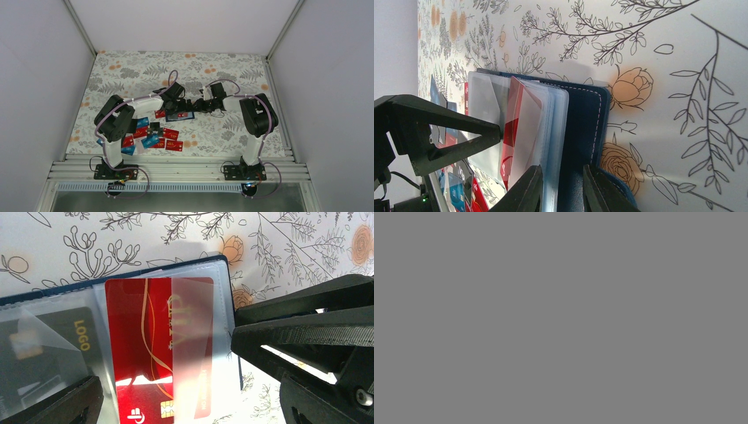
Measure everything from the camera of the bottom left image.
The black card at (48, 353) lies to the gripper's left.
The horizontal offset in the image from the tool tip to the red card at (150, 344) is 0.022 meters left.
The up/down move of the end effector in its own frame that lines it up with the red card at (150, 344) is 0.017 meters up.
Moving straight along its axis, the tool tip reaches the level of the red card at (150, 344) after 0.012 meters.
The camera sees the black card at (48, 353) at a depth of 0.089 meters.
